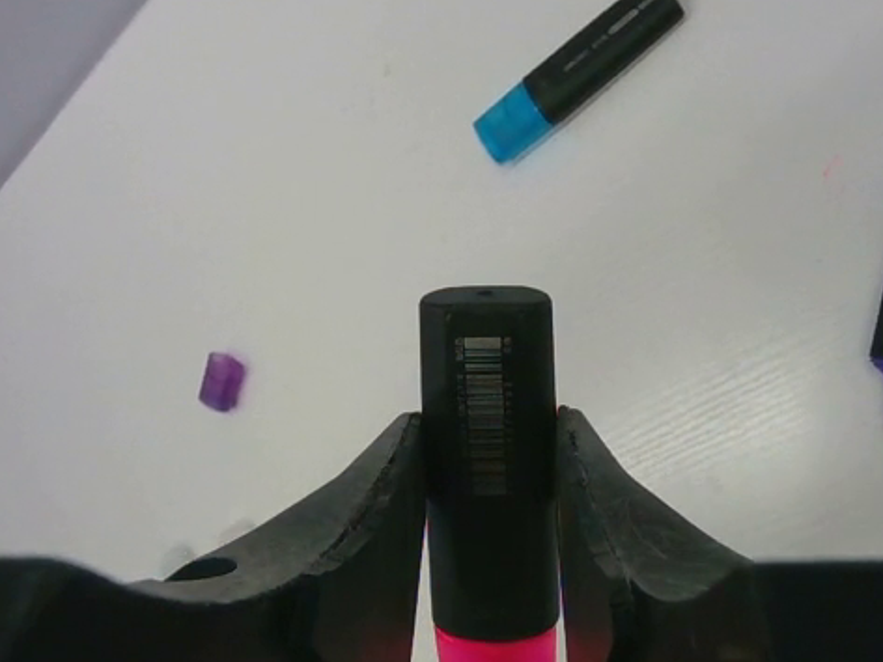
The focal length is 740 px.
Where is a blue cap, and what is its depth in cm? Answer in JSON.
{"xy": [512, 125], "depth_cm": 33.7}
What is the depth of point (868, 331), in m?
0.27
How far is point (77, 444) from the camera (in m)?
0.56
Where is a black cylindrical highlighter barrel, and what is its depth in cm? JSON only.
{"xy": [488, 385], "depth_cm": 13.3}
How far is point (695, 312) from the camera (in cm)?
30.1
